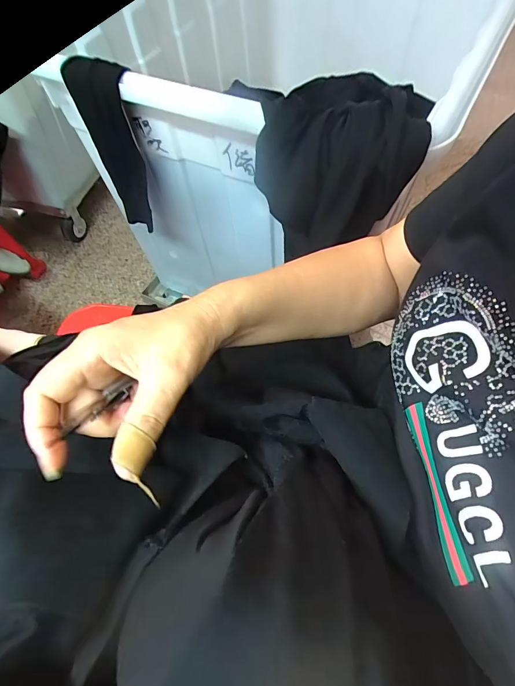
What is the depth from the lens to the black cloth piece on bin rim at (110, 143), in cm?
66.7
